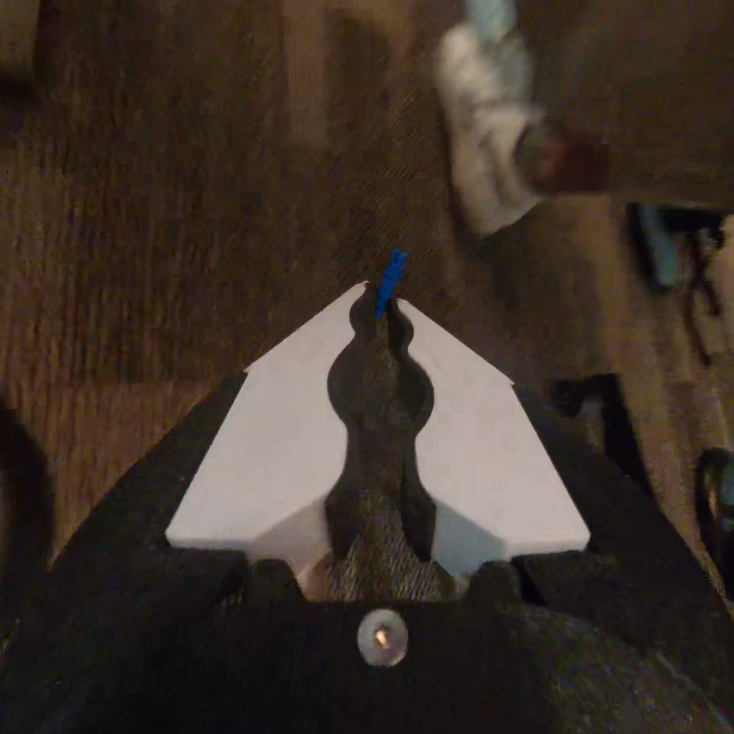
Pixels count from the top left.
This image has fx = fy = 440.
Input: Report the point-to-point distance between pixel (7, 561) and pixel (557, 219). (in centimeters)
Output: 80.9 centimeters
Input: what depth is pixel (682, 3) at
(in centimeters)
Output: 28.4 centimeters
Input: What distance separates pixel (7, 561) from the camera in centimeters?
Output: 31.1 centimeters
